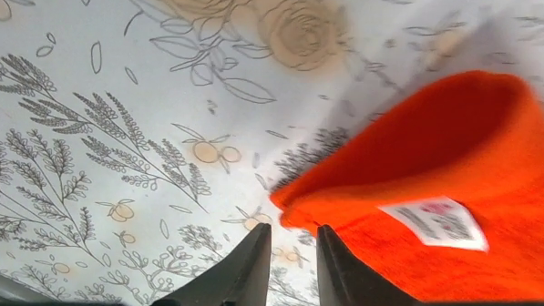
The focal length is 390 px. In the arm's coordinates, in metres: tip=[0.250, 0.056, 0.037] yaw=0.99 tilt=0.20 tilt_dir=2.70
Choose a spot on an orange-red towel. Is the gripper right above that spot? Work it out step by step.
Orange-red towel: pixel (463, 146)
Where the gripper would land: (295, 179)
Offset right in the image ~ 0.063 m
Offset up in the image ~ 0.027 m
Image right, in the arm's axes = (cos(yaw), sin(yaw)) = (cos(0.99), sin(0.99)) = (0.549, 0.836)
Image up, in the arm's axes = (-sin(yaw), cos(yaw)) = (-0.836, 0.549)
Move = offset right * image right + offset up * image up = 0.063 * (0.549, 0.836) + 0.027 * (-0.836, 0.549) = (0.012, 0.067) m
Target = tip + move = (0.250, 0.056) + (0.012, 0.067) = (0.262, 0.123) m
Distance to move = sqrt(0.012**2 + 0.067**2) = 0.068 m
Lined up (within 0.02 m)? 0.068 >= 0.02, so no
